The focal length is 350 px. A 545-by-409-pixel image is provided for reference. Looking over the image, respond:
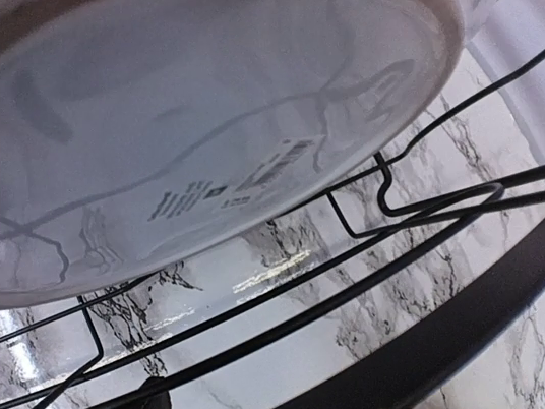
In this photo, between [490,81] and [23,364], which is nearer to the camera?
[23,364]

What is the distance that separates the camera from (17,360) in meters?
0.150

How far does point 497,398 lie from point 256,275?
0.643ft

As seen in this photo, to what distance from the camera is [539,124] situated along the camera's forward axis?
0.244 meters

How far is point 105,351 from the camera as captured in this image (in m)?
0.161

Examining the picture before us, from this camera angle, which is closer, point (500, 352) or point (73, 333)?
point (73, 333)

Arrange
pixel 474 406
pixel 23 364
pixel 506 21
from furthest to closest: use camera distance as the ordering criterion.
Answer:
pixel 506 21, pixel 474 406, pixel 23 364

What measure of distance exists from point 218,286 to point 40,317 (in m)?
0.105

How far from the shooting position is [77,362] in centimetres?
15.7

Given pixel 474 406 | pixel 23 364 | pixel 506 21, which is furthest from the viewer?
pixel 506 21

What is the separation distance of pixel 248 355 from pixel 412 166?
0.498 feet

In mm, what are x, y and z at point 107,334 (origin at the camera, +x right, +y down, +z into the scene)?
(-88, 69, 164)

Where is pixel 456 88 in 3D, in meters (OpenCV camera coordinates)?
(0.143, -0.090, 0.237)

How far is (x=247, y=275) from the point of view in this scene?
0.600 ft

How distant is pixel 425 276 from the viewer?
19.8 cm

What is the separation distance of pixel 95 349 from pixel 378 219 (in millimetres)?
177

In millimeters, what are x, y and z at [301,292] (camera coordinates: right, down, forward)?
(16, 47, 185)

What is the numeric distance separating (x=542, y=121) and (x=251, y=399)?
1.036 ft

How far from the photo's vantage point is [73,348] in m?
0.158

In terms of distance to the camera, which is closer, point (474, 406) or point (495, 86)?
point (474, 406)

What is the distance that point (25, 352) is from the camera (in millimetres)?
152

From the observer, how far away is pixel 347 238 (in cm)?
19.6
